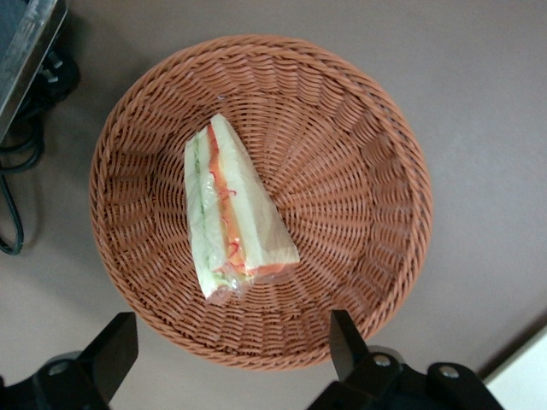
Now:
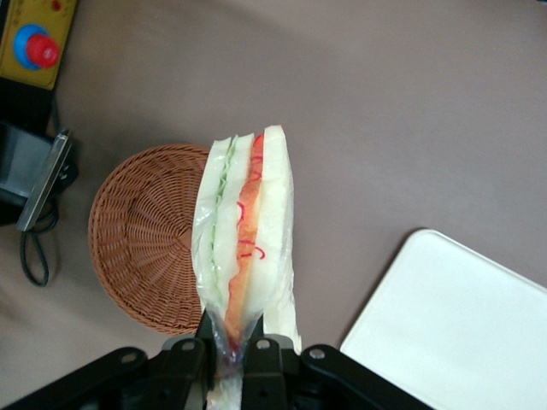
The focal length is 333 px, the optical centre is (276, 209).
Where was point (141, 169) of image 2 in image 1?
[193, 79]
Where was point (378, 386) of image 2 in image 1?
on the gripper
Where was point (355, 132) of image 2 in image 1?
out of view
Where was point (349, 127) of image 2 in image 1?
out of view
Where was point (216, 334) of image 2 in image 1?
on the gripper
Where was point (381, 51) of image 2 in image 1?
out of view
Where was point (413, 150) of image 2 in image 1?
out of view
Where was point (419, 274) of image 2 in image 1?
out of view
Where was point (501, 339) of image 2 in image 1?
out of view
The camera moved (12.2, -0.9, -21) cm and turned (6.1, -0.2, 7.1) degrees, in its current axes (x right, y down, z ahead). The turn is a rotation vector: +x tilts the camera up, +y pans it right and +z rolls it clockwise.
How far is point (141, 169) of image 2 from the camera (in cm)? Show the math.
Match in image 1: (193, 79)
Lens distortion: small
With the camera's turn undone = (193, 79) rotated by (-6.1, 0.2, -7.1) degrees = (184, 129)
Shift in x = 184 - 141 = 43 px
Pixels from centre = 184 - 276 = -92 px
Depth = (focal length × move right - pixels from centre × move ahead) / shift = (333 × 12.2 - (-92) × (-21)) / 43 = (4062.6 - 1932) / 43 = 2130.6 / 43 = 49.5 cm
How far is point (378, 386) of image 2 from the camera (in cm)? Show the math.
Match in image 1: it moves with the camera, so can't triangulate
Estimated depth ≈ 9.3 cm
